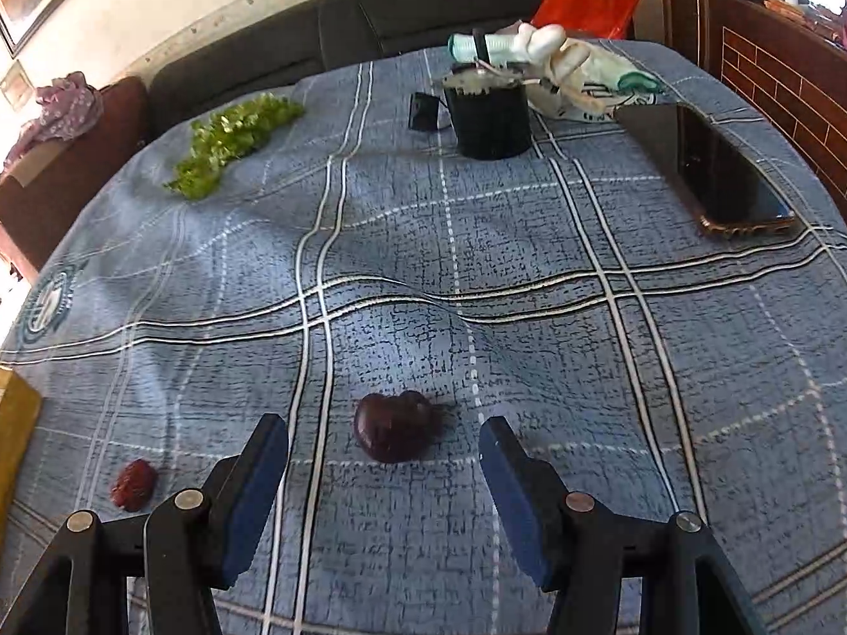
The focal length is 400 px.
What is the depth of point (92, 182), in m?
1.16
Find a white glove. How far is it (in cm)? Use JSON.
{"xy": [549, 47], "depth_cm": 20.3}
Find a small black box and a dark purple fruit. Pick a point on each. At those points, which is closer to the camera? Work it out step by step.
Small black box: pixel (423, 110), depth ≈ 27.6 cm
Dark purple fruit: pixel (394, 428), depth ≈ 13.5 cm
Comparison: 13.5 < 27.6
Answer: dark purple fruit
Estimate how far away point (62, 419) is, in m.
0.22
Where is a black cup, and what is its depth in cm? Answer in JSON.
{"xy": [490, 120], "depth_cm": 22.6}
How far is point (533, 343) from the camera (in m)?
0.16
